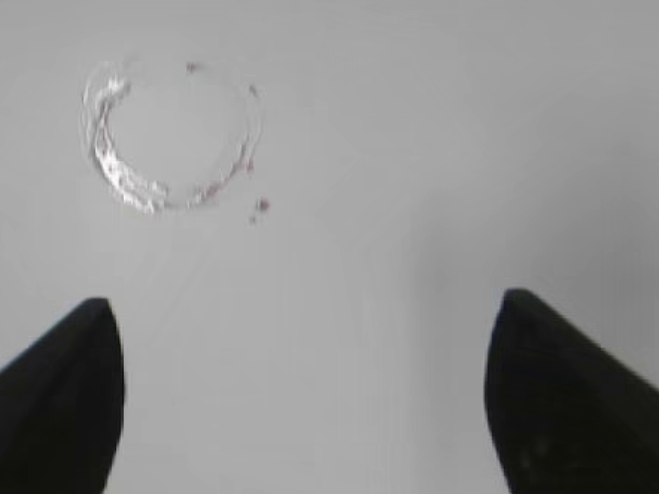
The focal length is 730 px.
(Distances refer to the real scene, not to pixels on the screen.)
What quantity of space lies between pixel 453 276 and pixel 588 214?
78mm

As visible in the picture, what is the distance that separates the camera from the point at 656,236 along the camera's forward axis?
0.392 metres

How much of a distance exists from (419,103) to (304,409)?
6.84 inches

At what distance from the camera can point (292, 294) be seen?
0.391m

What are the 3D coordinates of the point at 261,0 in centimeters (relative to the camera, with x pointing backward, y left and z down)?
(-38.5, 3.6, -13.2)

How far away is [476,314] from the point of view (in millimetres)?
393

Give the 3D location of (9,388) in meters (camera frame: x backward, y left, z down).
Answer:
(-0.089, 0.039, 0.017)

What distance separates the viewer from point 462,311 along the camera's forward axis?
39.3cm

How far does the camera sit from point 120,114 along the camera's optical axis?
38.6 cm

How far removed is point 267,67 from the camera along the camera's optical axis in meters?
0.386

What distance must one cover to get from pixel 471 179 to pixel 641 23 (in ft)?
0.401

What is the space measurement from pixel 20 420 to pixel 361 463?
13.03 inches

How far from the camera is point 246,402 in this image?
39.4 centimetres

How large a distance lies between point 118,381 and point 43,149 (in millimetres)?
301

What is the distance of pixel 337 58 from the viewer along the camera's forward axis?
0.386 m

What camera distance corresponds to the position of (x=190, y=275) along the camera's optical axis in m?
0.390

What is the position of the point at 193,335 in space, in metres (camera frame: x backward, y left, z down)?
(-0.391, 0.073, 0.047)

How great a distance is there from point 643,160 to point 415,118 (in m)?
0.122
